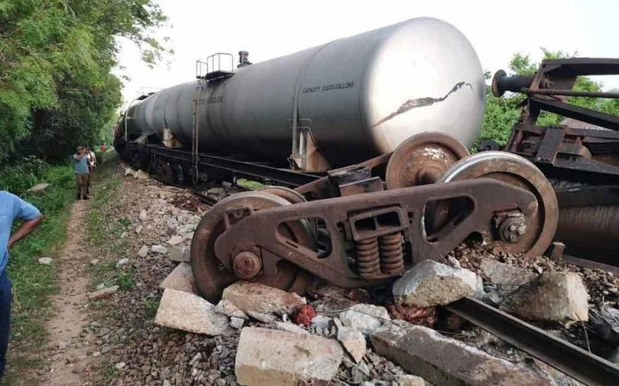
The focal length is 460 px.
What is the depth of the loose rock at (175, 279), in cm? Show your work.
Opposite edges: (159, 286), (195, 286)
True size: about 33.3 cm
Size in pixels = 195 - 159 = 36 px
Depth = focal length * true size / size in pixels = 460 * 33.3 / 36 = 425.5 cm
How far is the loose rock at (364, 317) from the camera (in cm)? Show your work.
Opposite edges: (338, 319), (390, 319)
True size: about 36.1 cm
Size in pixels = 390 - 338 = 52 px
Depth = focal length * true size / size in pixels = 460 * 36.1 / 52 = 319.3 cm
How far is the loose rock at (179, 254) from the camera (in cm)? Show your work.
Opposite edges: (168, 254), (190, 254)
True size: about 23.7 cm
Size in pixels = 190 - 168 = 22 px
Depth = focal length * true size / size in pixels = 460 * 23.7 / 22 = 495.5 cm
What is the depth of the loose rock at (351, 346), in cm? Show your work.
Opposite edges: (339, 327), (364, 356)
True size: about 23.7 cm
Size in pixels = sqrt((364 - 339)^2 + (356 - 327)^2) = 38 px
Depth = focal length * true size / size in pixels = 460 * 23.7 / 38 = 286.9 cm
